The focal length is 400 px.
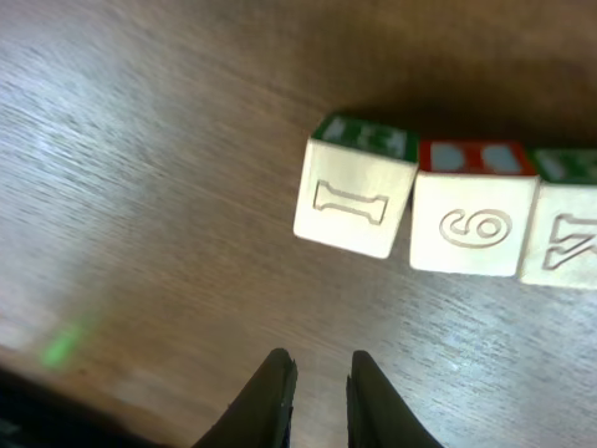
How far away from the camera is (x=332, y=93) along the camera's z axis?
12.9cm

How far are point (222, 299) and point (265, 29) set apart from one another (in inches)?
4.58

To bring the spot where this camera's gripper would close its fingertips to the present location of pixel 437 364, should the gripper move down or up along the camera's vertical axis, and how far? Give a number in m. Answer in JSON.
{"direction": "down", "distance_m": 0.027}

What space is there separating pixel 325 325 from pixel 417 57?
0.377 ft

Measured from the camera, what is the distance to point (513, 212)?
101mm

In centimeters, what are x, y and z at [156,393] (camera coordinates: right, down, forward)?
(-8.3, 10.0, 24.0)

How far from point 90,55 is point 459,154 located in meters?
0.130

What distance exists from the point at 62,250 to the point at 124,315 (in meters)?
0.044

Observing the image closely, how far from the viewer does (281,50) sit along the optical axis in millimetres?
127

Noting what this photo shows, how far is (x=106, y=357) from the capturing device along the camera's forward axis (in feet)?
0.770

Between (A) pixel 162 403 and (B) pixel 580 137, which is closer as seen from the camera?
(B) pixel 580 137

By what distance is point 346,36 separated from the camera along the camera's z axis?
120mm

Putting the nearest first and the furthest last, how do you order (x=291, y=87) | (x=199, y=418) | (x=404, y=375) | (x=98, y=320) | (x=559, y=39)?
1. (x=559, y=39)
2. (x=291, y=87)
3. (x=404, y=375)
4. (x=98, y=320)
5. (x=199, y=418)

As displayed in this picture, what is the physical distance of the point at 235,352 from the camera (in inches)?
8.02

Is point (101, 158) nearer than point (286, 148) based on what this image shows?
No

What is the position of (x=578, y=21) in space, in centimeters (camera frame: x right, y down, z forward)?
(7.4, -5.4, 10.2)

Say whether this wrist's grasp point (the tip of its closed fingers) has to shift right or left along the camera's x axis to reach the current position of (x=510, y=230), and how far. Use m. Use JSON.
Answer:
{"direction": "right", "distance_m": 0.052}

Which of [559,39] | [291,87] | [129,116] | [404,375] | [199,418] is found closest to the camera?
[559,39]

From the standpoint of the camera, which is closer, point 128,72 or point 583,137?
point 583,137

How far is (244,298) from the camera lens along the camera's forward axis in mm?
183

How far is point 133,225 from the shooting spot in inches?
7.06

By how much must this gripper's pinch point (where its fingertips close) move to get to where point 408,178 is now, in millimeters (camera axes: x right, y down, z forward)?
(25, -46, 10)

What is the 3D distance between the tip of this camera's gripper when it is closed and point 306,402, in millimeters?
128

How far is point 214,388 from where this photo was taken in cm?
22.3

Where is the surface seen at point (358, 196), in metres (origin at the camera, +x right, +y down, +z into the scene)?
(0.017, -0.008, 0.111)

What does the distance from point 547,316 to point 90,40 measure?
7.63 inches

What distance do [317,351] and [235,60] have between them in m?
0.129
